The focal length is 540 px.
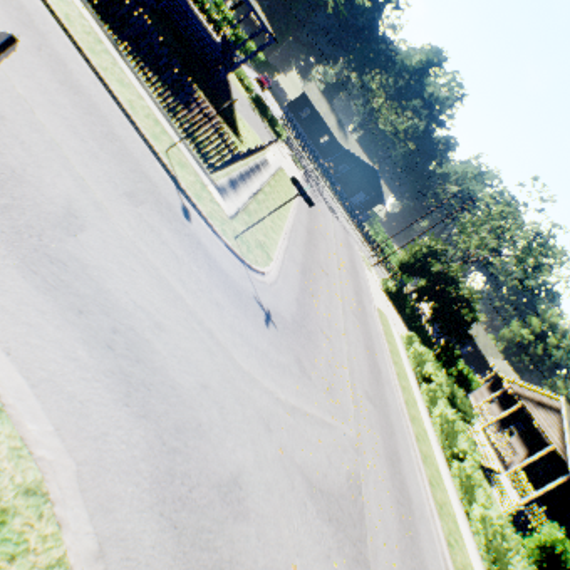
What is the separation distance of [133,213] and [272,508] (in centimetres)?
563

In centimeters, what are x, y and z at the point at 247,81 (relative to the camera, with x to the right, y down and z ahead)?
(-335, -1815, 4547)

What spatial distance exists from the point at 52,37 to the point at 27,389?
933 cm

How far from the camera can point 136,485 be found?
6.31 meters

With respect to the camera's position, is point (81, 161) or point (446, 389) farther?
point (446, 389)

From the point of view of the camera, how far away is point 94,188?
368 inches

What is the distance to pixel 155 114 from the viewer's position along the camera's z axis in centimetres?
1502

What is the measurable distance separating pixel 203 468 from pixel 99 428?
6.23 feet

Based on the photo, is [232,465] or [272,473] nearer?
[232,465]

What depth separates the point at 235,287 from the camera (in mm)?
12996

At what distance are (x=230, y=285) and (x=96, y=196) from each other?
14.1 feet

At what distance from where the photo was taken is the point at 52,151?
8.74 metres

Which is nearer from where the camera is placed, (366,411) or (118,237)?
(118,237)

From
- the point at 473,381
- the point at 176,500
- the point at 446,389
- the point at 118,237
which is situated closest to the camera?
the point at 176,500

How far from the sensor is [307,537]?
9.25 m

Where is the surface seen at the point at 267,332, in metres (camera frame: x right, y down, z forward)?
(-0.41, 1.05, 13.20)

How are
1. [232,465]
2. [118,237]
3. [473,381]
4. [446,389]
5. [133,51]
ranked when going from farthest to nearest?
[473,381] > [446,389] > [133,51] > [118,237] > [232,465]

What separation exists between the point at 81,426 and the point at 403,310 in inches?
1823

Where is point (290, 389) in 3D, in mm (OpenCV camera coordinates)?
(144, 2233, 12416)

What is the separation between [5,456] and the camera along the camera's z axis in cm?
492

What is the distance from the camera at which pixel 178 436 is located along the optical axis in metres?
7.53

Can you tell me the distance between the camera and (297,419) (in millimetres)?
11750

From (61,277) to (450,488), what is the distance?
19.0 meters
